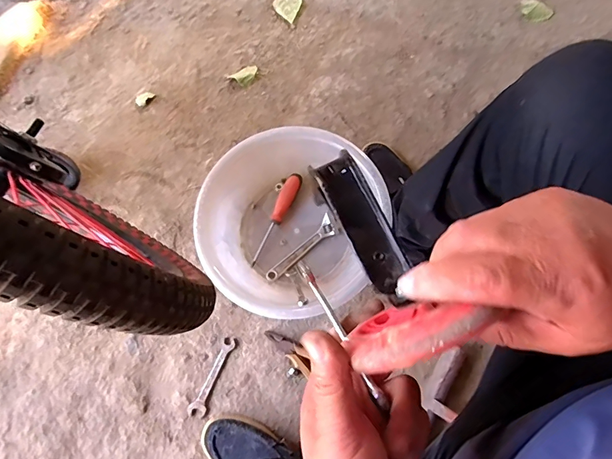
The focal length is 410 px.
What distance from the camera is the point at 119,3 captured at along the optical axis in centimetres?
97.9

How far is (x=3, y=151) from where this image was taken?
0.38m

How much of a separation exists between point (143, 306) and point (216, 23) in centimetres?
86.8

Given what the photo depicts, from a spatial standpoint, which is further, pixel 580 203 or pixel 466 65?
pixel 466 65

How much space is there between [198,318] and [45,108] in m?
0.79

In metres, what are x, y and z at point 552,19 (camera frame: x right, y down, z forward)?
(0.543, -0.462, 0.909)

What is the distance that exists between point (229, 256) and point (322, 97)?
1.329 feet

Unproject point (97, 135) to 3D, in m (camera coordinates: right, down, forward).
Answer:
(-0.458, -0.208, 0.908)

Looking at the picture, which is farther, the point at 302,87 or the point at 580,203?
the point at 302,87

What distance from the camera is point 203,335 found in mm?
783

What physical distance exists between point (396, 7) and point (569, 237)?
35.38 inches

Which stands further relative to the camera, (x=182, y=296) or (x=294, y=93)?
(x=294, y=93)

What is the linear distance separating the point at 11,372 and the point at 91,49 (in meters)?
0.72

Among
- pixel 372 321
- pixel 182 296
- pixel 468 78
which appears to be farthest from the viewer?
pixel 468 78

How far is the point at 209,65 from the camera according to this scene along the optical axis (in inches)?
37.24

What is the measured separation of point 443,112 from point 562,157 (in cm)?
55.5

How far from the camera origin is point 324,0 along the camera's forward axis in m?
0.98

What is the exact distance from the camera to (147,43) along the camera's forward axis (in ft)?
3.17

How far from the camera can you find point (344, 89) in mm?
905

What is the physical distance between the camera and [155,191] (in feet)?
2.88

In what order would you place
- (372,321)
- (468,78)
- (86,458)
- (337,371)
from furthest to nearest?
(468,78) > (86,458) > (372,321) > (337,371)

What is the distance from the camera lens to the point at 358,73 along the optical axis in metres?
0.93

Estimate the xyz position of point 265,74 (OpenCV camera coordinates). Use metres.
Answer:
(-0.090, -0.348, 0.926)
